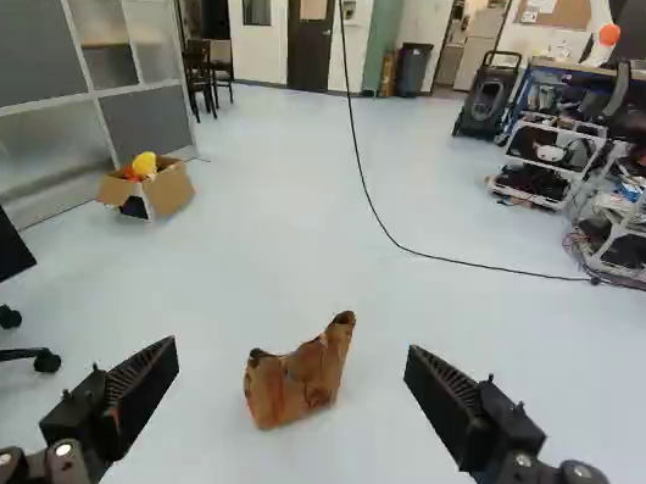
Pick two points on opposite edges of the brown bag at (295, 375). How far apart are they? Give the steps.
Physical size ≈ 33.4 cm
Edge pixels: (246, 396), (346, 354)
Size in pixels = sqrt((346 - 246)^2 + (396 - 354)^2) = 108 px
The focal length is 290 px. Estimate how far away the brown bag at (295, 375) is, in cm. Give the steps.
Depth = focal length * physical size / size in pixels = 290 * 33.4 / 108 = 89.7 cm
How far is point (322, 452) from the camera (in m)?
0.903
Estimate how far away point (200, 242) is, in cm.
183.0
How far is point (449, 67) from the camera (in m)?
6.443
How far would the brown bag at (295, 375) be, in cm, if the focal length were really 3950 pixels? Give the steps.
Depth = focal length * physical size / size in pixels = 3950 * 33.4 / 108 = 1221.6 cm
